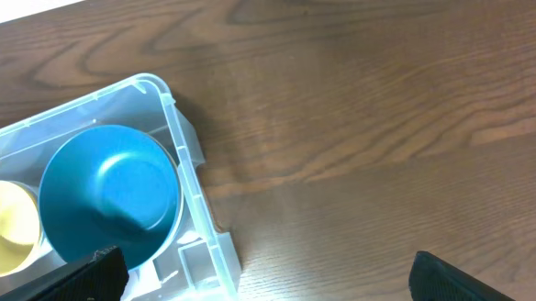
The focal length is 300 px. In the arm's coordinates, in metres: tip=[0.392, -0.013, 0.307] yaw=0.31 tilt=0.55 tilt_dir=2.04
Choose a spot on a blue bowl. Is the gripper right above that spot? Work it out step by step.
Blue bowl: at (110, 196)
Spot straight below the gripper: (286, 215)
Gap right in the image ~ -0.233 m
Gap up in the image ~ 0.023 m
Image right, in the arm's axes = (cos(yaw), sin(yaw)) = (cos(0.31), sin(0.31)) = (0.952, 0.305)
Image up, in the arm's axes = (-sin(yaw), cos(yaw)) = (-0.305, 0.952)
Move = gap right * image right + gap up * image up = -0.233 * (0.952, 0.305) + 0.023 * (-0.305, 0.952) = (-0.229, -0.049) m
Target = tip + move = (0.392, -0.013) + (-0.229, -0.049) = (0.163, -0.062) m
Length of the move = sqrt((-0.229)**2 + (-0.049)**2) = 0.234 m
Lined up (within 0.02 m)? 0.234 >= 0.02, so no
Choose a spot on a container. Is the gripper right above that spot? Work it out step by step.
Container: at (187, 284)
Spot straight below the gripper: (286, 215)
Gap right in the image ~ -0.137 m
Gap up in the image ~ -0.097 m
Image right, in the arm's axes = (cos(yaw), sin(yaw)) = (cos(0.31), sin(0.31)) = (0.952, 0.305)
Image up, in the arm's axes = (-sin(yaw), cos(yaw)) = (-0.305, 0.952)
Move = gap right * image right + gap up * image up = -0.137 * (0.952, 0.305) + (-0.097) * (-0.305, 0.952) = (-0.101, -0.134) m
Target = tip + move = (0.392, -0.013) + (-0.101, -0.134) = (0.291, -0.147) m
Length of the move = sqrt((-0.101)**2 + (-0.134)**2) = 0.168 m
Lined up (within 0.02 m)? 0.168 >= 0.02, so no
